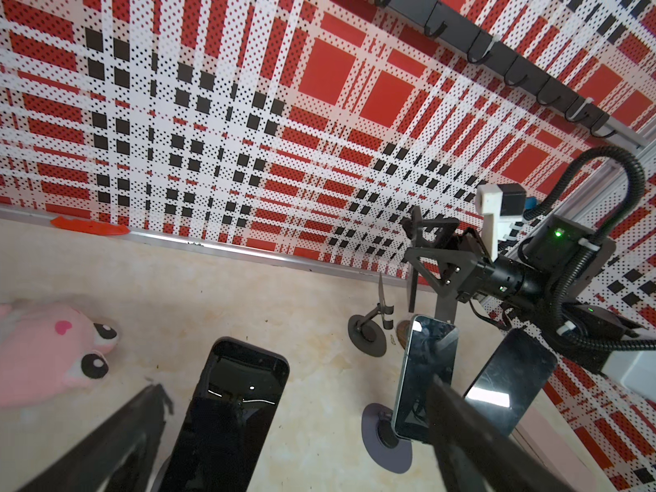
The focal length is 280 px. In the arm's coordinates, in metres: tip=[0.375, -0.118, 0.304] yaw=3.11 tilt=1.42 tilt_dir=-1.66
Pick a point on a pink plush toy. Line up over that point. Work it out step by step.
Pink plush toy: pixel (25, 362)
Spot straight below the gripper: below the image
Error right in the image ≈ -0.180 m
Error up in the image ≈ 0.100 m
Image right, in the arm's axes = (cos(yaw), sin(yaw)) = (cos(3.11), sin(3.11)) = (-1.000, 0.032)
Image up, in the arm's axes = (-sin(yaw), cos(yaw)) = (-0.032, -1.000)
Move = error right × image right + error up × image up = -0.180 × (-1.000, 0.032) + 0.100 × (-0.032, -1.000) = (0.177, -0.106) m
New position = tip + move = (0.375, -0.118) + (0.177, -0.106) = (0.552, -0.224) m
Length of the move = √(0.177² + (-0.106)²) = 0.206 m
Already lined up (within 0.02 m)? 0.206 ≥ 0.02, so no
